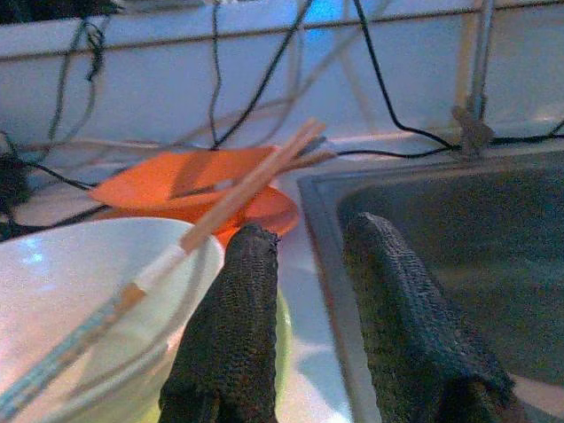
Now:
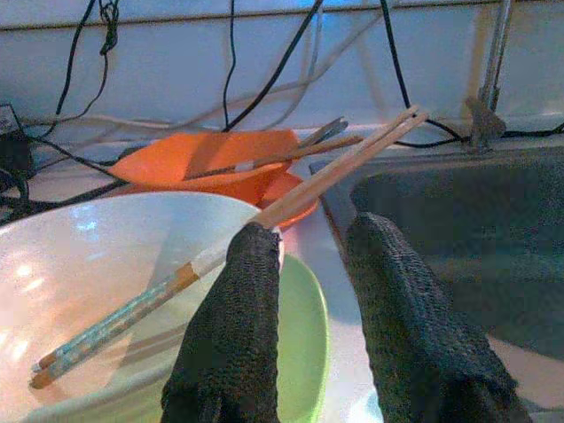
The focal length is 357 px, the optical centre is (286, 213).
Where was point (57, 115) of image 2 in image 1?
[49, 140]
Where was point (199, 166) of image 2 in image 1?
[186, 185]
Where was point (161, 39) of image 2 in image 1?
[147, 62]
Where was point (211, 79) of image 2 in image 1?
[197, 99]
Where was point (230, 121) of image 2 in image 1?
[218, 139]
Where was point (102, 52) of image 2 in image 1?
[88, 78]
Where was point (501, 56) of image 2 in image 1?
[486, 63]
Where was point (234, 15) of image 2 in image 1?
[218, 36]
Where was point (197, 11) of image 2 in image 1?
[180, 34]
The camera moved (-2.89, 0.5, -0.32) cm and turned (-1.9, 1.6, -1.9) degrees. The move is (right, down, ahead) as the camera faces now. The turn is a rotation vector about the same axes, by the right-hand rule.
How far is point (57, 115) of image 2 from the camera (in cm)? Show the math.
Same point in image 1: (49, 140)
Lens distortion: small
With the camera's turn undone = (49, 140) rotated by (1.9, -1.6, 1.9) degrees = (35, 118)
Shift in x = 35 - 57 = -22 px
Pixels from centre = 35 - 286 = -251 px
Depth = (focal length × move right - pixels from centre × move ahead) / shift = (357 × (-2.89) - (-251) × (-0.32)) / (-22) = (-1031.73 - 80.32) / (-22) = -1112.05 / (-22) = 50.5 cm
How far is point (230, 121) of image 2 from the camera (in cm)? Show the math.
Same point in image 1: (218, 139)
Lens distortion: small
With the camera's turn undone = (218, 139) rotated by (1.9, -1.6, 1.9) degrees = (210, 124)
Shift in x = 210 - 230 = -20 px
Pixels from centre = 210 - 286 = -76 px
Depth = (focal length × move right - pixels from centre × move ahead) / shift = (357 × (-2.89) - (-76) × (-0.32)) / (-20) = (-1031.73 - 24.32) / (-20) = -1056.05 / (-20) = 52.8 cm
